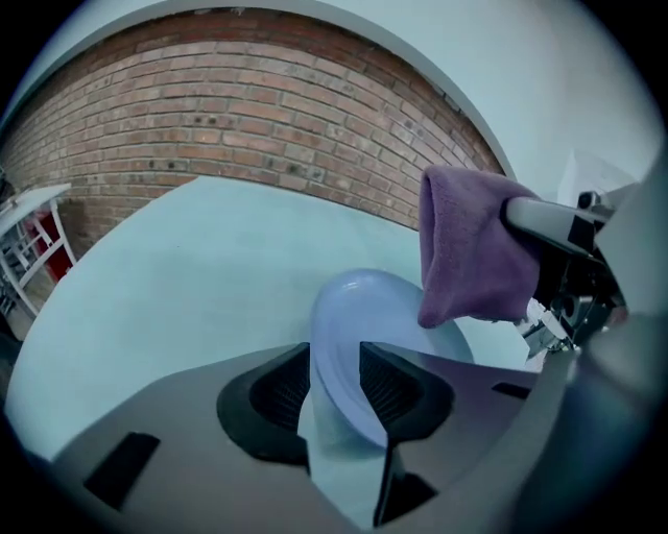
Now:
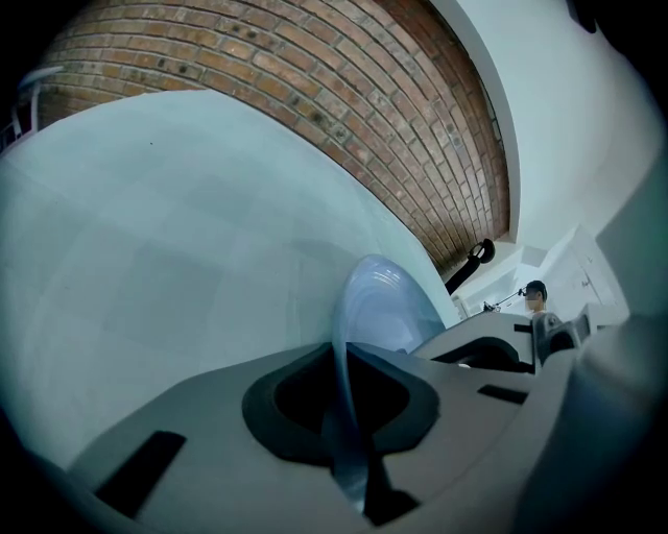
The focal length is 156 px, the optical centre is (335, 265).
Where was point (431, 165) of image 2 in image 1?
[407, 164]
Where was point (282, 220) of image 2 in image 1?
[283, 271]
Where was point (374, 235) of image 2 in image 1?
[368, 252]
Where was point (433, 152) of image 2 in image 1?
[404, 153]
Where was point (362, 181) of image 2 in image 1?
[352, 205]
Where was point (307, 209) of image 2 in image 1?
[301, 255]
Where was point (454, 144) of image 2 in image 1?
[419, 136]
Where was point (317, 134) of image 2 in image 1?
[298, 182]
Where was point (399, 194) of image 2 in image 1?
[389, 202]
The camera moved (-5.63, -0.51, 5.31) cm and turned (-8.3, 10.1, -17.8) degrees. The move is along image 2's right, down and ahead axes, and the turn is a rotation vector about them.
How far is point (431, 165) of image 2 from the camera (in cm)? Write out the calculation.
Match in image 1: (407, 164)
Lens distortion: too large to triangulate
Depth by eye ~ 55.2 cm
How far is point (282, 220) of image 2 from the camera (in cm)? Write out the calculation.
Match in image 1: (283, 271)
Lens distortion: small
Without the rotation = (283, 271) rotated by (8.3, -10.1, 17.8) degrees = (254, 226)
Disparity in x = 254 - 282 = -28 px
Pixels from centre = 254 - 335 = -81 px
Depth = (focal length * move right - pixels from centre * move ahead) / disparity = (156 * (-5.63) - (-81) * 5.31) / (-28) = (-878.28 - (-430.11)) / (-28) = -448.17 / (-28) = 16.0 cm
